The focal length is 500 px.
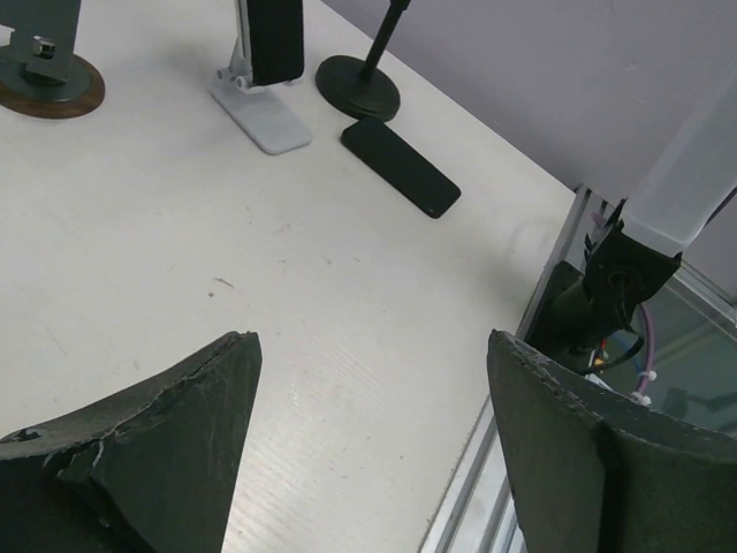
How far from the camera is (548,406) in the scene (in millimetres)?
96

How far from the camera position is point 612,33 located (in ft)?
2.066

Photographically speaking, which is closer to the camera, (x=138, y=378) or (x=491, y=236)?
(x=138, y=378)

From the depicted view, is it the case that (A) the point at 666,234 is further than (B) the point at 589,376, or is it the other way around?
(B) the point at 589,376

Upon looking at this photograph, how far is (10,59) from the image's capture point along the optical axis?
384mm

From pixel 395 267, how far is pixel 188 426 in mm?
395

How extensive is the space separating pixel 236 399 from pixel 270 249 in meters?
0.317

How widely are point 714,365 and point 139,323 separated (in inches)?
31.68

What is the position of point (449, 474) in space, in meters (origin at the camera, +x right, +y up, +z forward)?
(0.063, -0.152, 0.381)

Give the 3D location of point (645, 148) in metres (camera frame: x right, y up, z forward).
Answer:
(0.386, 0.179, 0.687)

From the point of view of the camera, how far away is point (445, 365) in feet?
1.444

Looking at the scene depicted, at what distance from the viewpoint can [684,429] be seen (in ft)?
0.255

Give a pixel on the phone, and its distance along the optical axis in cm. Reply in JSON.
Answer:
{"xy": [273, 42], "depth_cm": 47.5}

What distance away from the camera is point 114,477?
0.071 meters

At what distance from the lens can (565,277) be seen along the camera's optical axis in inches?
22.88

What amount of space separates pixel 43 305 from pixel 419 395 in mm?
282

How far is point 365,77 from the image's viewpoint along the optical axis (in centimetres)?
62.5

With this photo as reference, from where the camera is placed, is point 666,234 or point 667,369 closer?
point 666,234
